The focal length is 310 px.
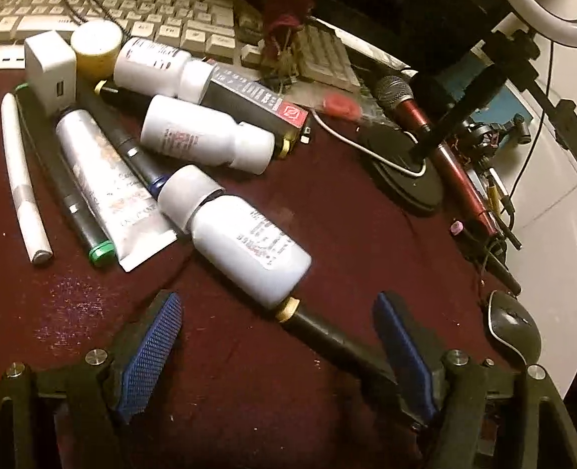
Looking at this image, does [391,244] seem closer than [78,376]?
No

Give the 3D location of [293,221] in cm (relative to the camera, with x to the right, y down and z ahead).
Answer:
(0.4, -0.9, 19.6)

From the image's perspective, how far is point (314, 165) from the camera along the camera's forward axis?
23.4 cm

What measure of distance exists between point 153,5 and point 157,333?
275 millimetres

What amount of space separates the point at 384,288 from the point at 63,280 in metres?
0.194

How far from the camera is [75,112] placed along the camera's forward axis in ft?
0.432

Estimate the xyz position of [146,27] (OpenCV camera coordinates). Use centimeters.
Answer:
(-11.7, -17.0, 19.0)

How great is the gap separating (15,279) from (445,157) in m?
0.386

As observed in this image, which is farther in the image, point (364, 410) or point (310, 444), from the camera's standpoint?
point (364, 410)

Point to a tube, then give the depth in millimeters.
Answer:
(112, 186), 135 millimeters

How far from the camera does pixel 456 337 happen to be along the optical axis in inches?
8.55

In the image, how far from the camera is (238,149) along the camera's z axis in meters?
0.173

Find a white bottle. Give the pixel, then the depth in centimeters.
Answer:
(248,240), 13.9 centimeters

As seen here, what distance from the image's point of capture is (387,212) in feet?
0.814

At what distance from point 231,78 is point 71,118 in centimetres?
11.7

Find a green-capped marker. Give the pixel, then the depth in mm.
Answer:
(67, 186), 121 mm

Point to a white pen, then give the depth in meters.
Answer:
(22, 181), 0.111 meters

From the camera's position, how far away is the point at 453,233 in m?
0.278

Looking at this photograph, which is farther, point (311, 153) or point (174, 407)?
point (311, 153)

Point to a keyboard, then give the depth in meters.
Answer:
(152, 11), 0.201 meters

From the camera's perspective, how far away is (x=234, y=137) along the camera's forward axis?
0.170 meters

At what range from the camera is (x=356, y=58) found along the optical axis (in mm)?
414

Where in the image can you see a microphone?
(423,125)
